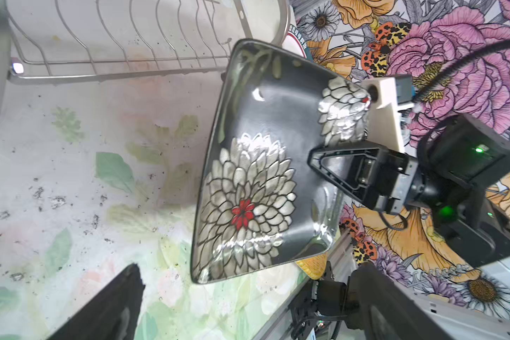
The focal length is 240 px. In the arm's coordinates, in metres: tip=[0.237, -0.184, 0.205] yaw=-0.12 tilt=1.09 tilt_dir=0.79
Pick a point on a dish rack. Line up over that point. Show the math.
Dish rack: pixel (83, 9)
Going straight down, the gripper lands at: (82, 247)
Gap right in the image ≈ -0.041 m
Gap up in the image ≈ 0.233 m
Image right, in the arm's axes = (cos(yaw), sin(yaw)) = (cos(-0.12), sin(-0.12)) = (0.993, -0.120)
Image up, in the arm's axes = (-sin(yaw), cos(yaw)) = (0.120, 0.993)
Move = gap right × image right + gap up × image up = -0.041 × (0.993, -0.120) + 0.233 × (0.120, 0.993) = (-0.013, 0.236) m
New position = tip + move = (0.237, -0.184) + (-0.013, 0.236) = (0.224, 0.052) m
Length of the move = √((-0.013)² + 0.236²) = 0.236 m
Lined up already (within 0.02 m)? 0.236 ≥ 0.02, so no
